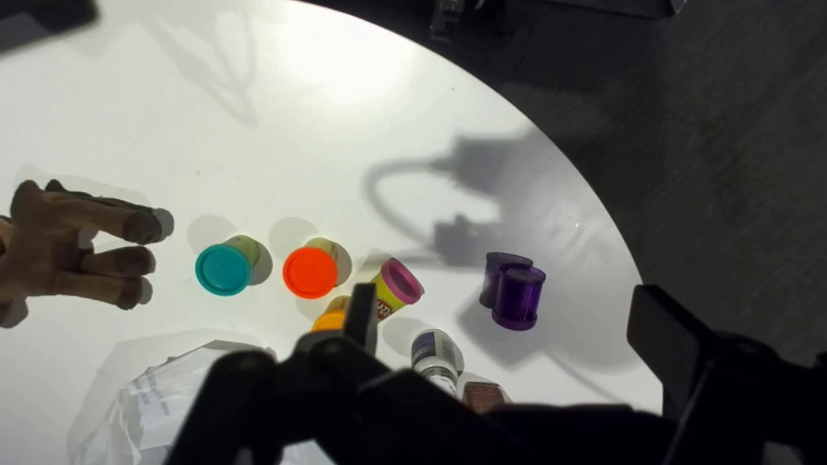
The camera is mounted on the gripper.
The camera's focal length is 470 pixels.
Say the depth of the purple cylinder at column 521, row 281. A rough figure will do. about 46 centimetres
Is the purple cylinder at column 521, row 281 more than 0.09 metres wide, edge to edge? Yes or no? no
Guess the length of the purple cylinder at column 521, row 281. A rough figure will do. about 6 centimetres
